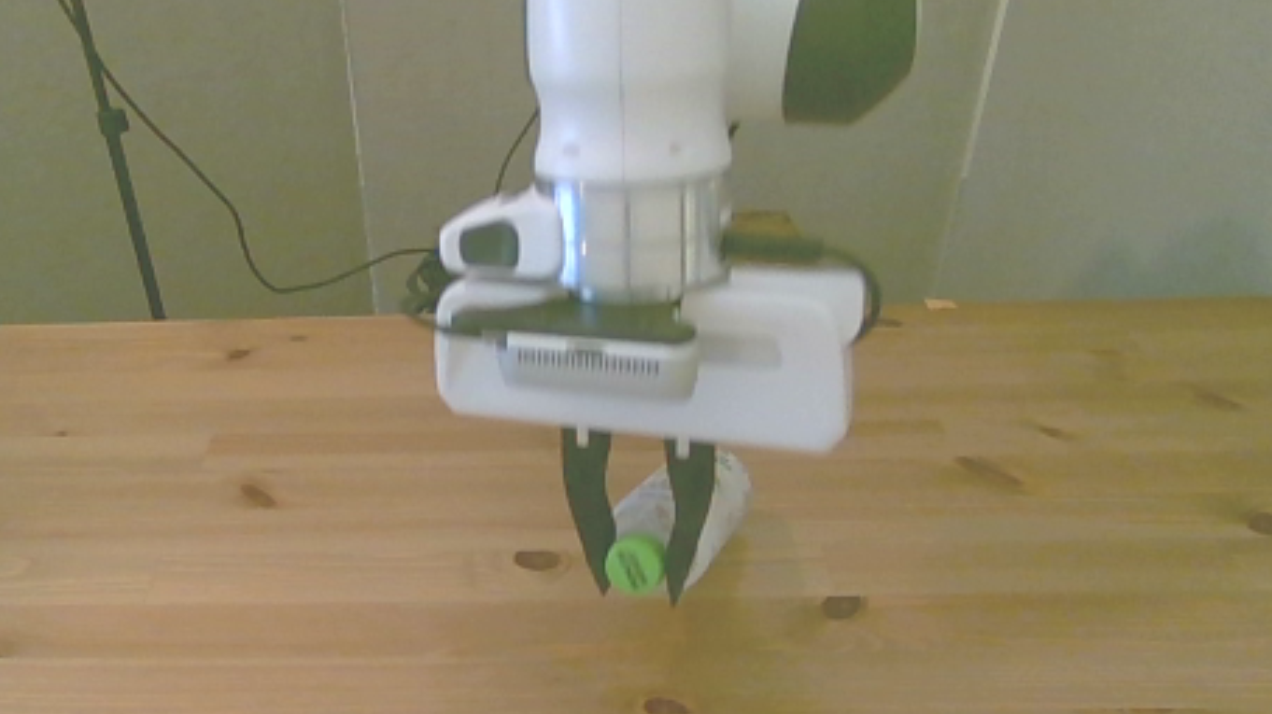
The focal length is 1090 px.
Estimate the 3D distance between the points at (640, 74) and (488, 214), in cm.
10.0
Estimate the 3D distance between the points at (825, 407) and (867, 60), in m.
0.16
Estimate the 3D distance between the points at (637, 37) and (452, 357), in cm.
18.5
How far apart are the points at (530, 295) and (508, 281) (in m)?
0.01
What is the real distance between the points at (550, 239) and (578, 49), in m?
0.08
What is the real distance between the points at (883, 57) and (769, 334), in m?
0.14
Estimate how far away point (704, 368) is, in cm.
49.5
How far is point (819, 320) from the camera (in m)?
0.47
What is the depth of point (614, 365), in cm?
51.3
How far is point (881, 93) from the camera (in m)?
0.51
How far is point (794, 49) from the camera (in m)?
0.50
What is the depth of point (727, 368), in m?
0.49
